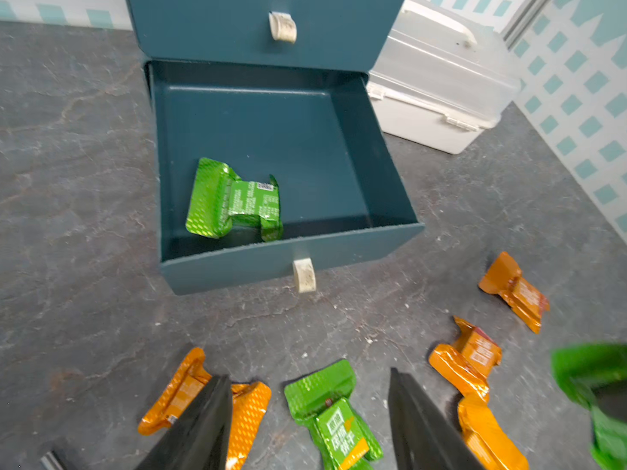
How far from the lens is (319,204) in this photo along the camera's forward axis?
27.9cm

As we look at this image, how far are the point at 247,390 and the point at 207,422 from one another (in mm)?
191

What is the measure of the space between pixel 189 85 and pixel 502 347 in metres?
0.439

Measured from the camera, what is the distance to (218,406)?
8.5 cm

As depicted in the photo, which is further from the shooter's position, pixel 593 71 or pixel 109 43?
pixel 593 71

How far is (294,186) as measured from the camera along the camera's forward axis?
0.278 meters

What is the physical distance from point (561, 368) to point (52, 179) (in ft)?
1.536

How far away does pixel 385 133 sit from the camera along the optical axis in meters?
0.470

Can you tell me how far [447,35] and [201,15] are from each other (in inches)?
13.85

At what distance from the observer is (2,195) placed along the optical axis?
0.895 ft

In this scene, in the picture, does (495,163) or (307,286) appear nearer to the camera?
(307,286)

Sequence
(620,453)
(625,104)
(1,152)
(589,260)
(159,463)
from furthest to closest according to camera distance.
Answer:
(625,104) > (589,260) > (1,152) > (620,453) > (159,463)

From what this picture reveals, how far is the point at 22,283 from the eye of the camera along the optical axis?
245 millimetres

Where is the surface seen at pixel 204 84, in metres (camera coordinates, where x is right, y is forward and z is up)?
(-0.110, 0.284, 0.141)

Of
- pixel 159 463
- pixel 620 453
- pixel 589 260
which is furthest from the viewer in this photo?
pixel 589 260

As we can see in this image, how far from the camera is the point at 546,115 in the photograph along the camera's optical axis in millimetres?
667

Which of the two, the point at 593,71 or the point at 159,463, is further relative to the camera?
the point at 593,71

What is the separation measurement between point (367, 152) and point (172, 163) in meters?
0.180

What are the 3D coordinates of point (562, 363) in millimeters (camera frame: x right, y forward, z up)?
(162, 193, -78)

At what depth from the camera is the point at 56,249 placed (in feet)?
0.869

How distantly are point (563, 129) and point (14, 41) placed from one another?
3.193 ft

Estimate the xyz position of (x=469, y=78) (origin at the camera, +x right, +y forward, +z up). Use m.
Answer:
(0.205, 0.383, 0.193)

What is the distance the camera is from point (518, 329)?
1.200 ft
